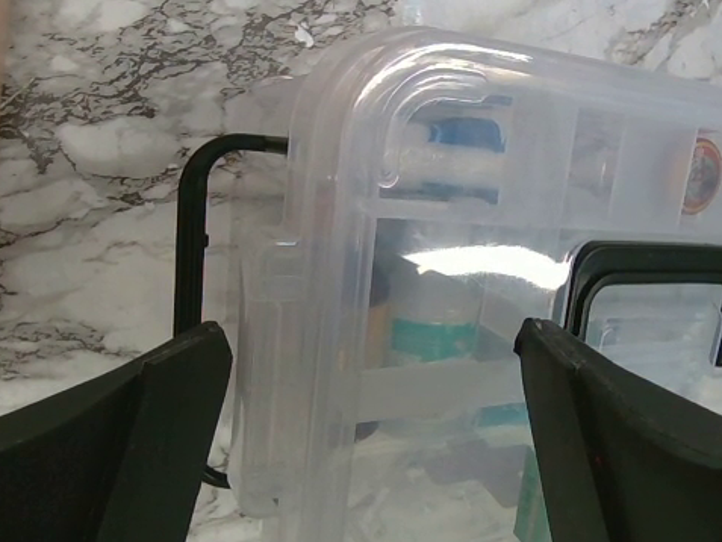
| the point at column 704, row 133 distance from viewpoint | 6 inches. |
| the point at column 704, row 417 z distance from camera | 3 inches. |
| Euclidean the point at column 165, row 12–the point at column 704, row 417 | 9 inches. |
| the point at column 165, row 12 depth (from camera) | 9 inches. |
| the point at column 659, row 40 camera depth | 12 inches. |
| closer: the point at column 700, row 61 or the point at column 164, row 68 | The point at column 164, row 68. |
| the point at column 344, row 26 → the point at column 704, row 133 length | 6 inches. |
